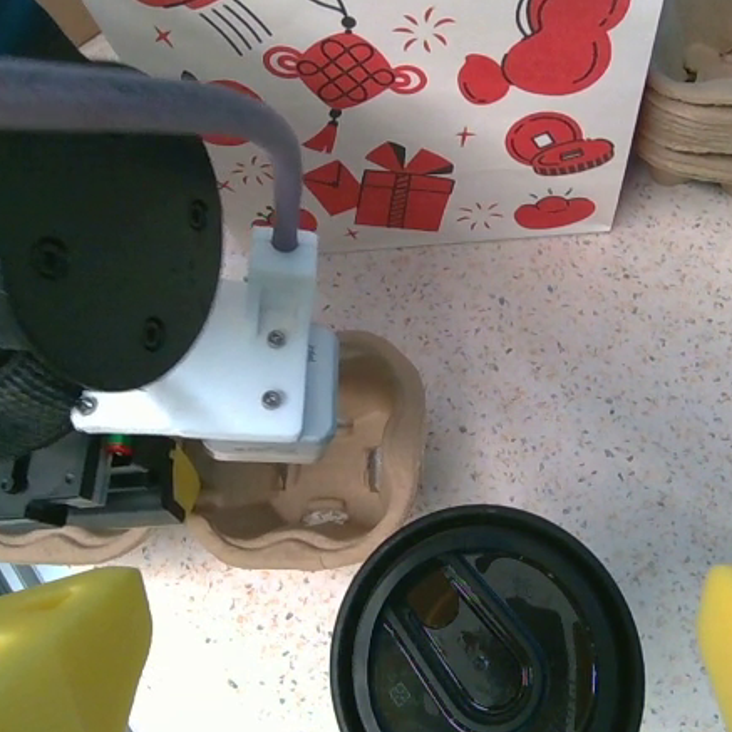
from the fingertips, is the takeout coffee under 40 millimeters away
no

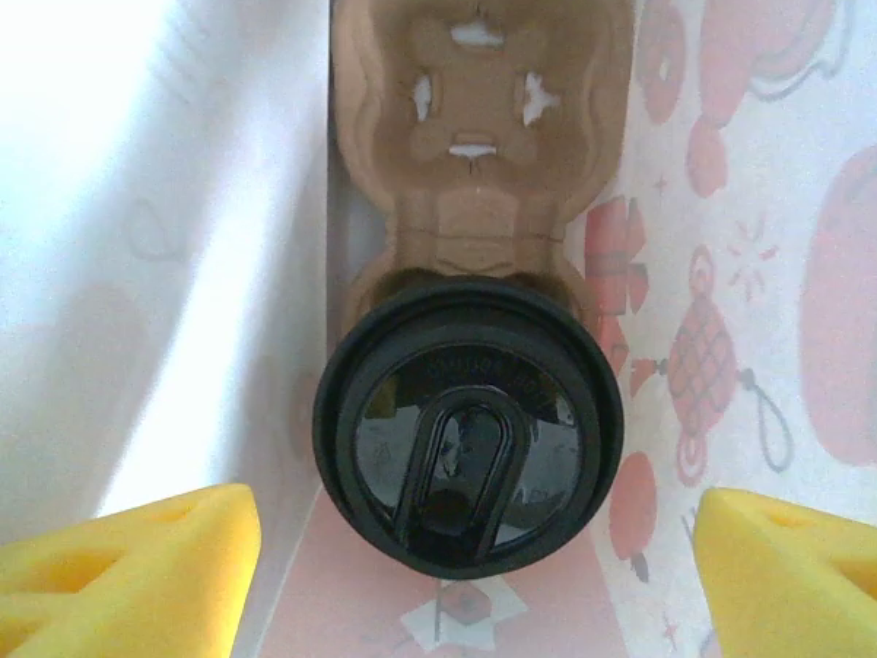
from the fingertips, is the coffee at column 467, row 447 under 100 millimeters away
yes

